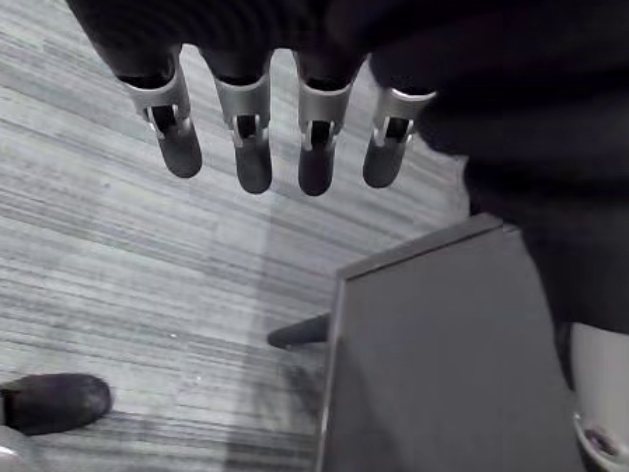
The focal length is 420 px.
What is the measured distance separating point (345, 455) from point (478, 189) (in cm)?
36.3

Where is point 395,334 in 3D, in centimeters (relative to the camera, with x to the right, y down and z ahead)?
(6.7, 8.2, 34.8)

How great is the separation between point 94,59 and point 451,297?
610mm

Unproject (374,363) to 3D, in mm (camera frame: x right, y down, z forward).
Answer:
(52, 111, 364)

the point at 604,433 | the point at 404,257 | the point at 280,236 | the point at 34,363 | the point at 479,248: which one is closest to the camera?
the point at 604,433

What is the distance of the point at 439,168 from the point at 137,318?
0.65 metres

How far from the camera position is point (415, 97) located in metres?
0.10

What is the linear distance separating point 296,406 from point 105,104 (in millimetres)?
523

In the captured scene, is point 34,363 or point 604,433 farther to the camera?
point 34,363

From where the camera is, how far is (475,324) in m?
0.27

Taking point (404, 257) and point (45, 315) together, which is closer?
point (404, 257)

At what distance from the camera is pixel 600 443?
2.64 inches

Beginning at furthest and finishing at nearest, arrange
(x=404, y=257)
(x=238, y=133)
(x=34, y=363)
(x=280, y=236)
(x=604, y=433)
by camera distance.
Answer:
(x=280, y=236)
(x=34, y=363)
(x=404, y=257)
(x=238, y=133)
(x=604, y=433)

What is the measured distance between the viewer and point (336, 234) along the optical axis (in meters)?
0.75

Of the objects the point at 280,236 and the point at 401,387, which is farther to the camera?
the point at 280,236

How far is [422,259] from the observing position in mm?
344

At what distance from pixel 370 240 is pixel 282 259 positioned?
183mm

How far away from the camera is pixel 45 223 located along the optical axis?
557 mm

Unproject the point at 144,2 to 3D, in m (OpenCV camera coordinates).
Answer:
(-0.027, -0.037, 0.069)

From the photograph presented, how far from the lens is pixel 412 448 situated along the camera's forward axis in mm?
292

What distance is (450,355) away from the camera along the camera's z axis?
0.28 m

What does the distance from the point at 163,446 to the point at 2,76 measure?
1.717 ft

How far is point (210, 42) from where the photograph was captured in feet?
0.26
